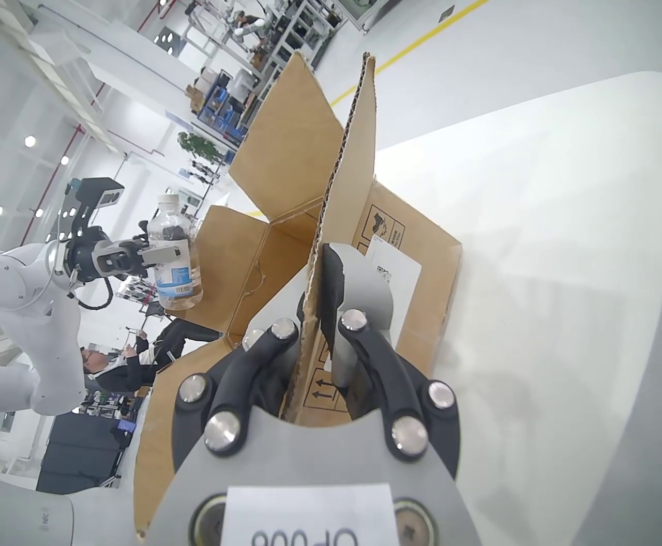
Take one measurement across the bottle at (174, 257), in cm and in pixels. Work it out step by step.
True size ≈ 17.7 cm
Endpoints: (164, 194), (183, 309)
Size in the image = √((183 − 164)² + (309 − 194)²) = 117 px
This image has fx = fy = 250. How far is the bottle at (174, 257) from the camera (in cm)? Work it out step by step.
Distance from the camera = focal length × true size / size in the image = 250 × 17.7 / 117 = 37.8 cm
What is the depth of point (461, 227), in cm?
33.3
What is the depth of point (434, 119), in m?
1.47
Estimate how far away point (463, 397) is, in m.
0.25
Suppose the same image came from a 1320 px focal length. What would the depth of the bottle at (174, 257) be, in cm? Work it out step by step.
Distance from the camera = focal length × true size / size in the image = 1320 × 17.7 / 117 = 199.7 cm
